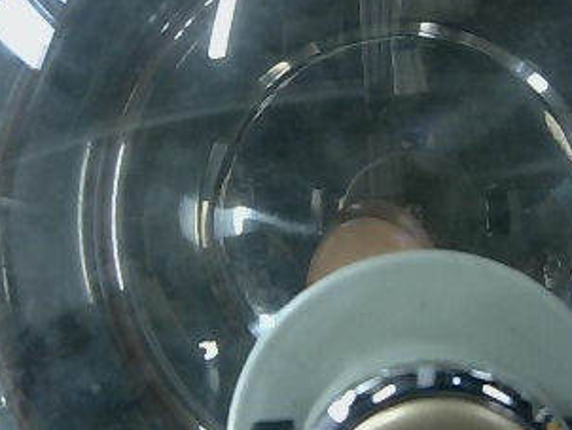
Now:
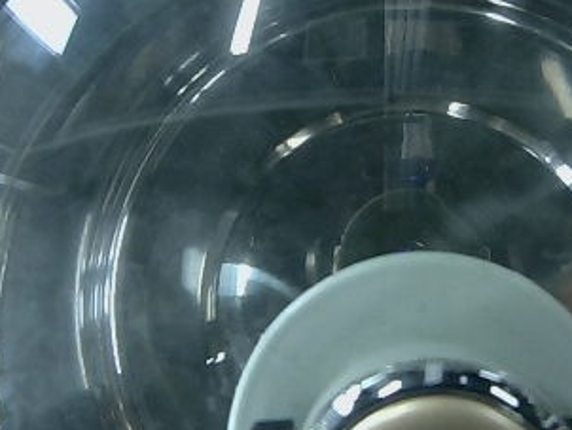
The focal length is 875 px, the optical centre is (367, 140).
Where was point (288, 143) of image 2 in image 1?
[270, 73]
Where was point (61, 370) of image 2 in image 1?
[70, 299]
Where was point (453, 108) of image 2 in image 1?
[431, 29]
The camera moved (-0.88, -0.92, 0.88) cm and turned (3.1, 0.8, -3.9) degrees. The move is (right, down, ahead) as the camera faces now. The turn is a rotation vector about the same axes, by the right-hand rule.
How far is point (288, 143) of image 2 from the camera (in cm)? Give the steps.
Match in image 1: (270, 73)
Lens distortion: small
Without the rotation = (270, 73) rotated by (-3.1, -0.8, 3.9) degrees = (261, 114)
Disparity in y = 114 − 143 = -29 px
Pixels from centre = 114 − 140 = -26 px
Depth = (focal length × move down − pixels from centre × move ahead) / disparity = (875 × (-0.92) − (-26) × 0.88) / (-29) = (-805 − (-22.88)) / (-29) = -782.12 / (-29) = 27.0 cm
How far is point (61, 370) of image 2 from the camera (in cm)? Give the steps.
Match in image 1: (70, 299)
Lens distortion: small
Without the rotation = (70, 299) rotated by (-3.1, -0.8, 3.9) degrees = (41, 328)
Disparity in y = 328 − 370 = -42 px
Pixels from centre = 328 − 140 = 188 px
Depth = (focal length × move down − pixels from centre × move ahead) / disparity = (875 × (-0.92) − 188 × 0.88) / (-42) = (-805 − 165.44) / (-42) = -970.44 / (-42) = 23.1 cm
